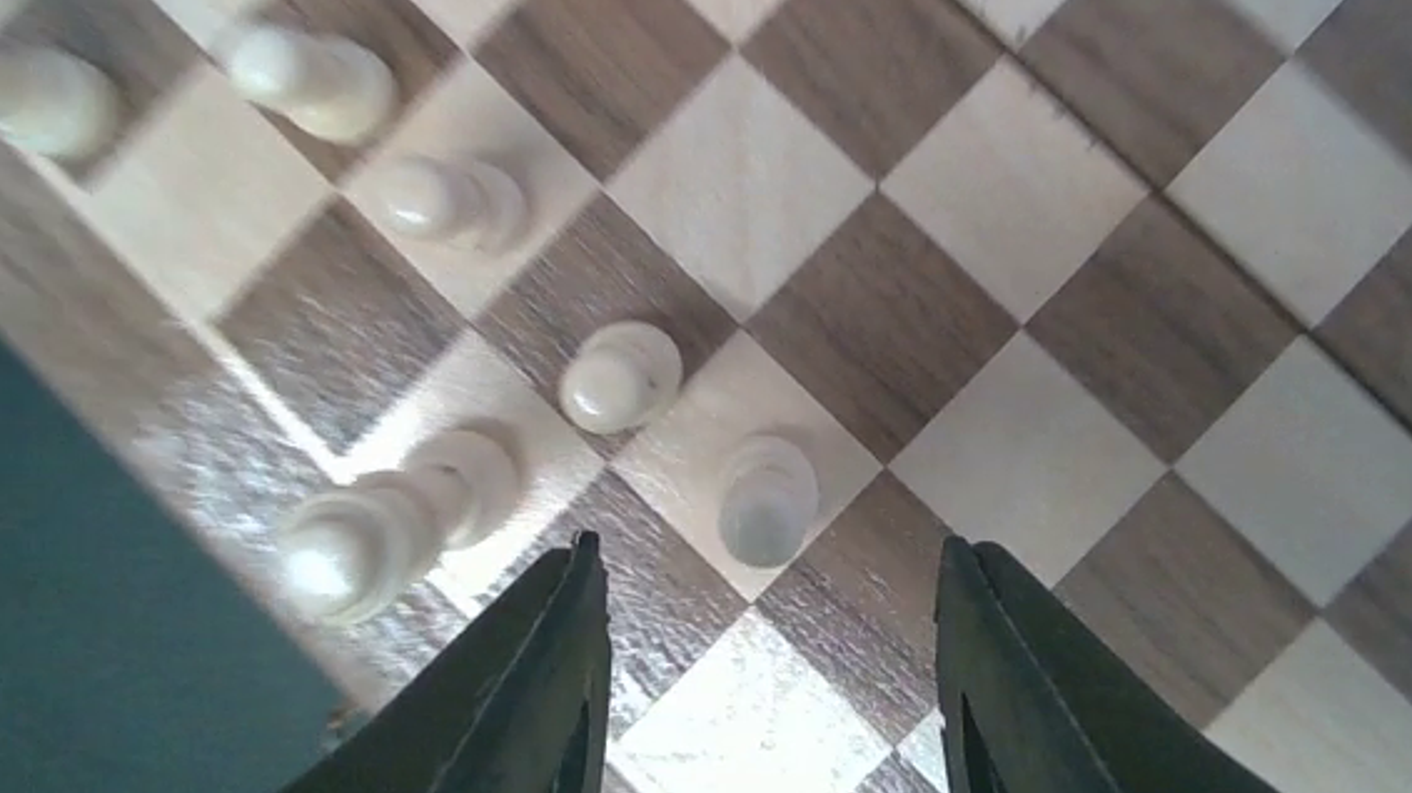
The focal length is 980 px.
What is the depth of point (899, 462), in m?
0.148
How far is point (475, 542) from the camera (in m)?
0.143
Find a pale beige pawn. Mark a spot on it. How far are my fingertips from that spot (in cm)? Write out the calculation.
Where the fingertips would meet: pixel (774, 597), depth: about 9.6 cm
Pale beige pawn: pixel (43, 98), depth: about 14.5 cm
Ahead = object depth - fingertip depth = 14.5 - 9.6 = 4.9 cm
Right of the fingertips: about -10.8 cm
Down from the fingertips: about -5.7 cm
Distance = sqrt(ahead^2 + right^2 + down^2) = sqrt(4.9^2 + (-10.8)^2 + (-5.7)^2) = 13.2 cm
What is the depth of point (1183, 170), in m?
0.147
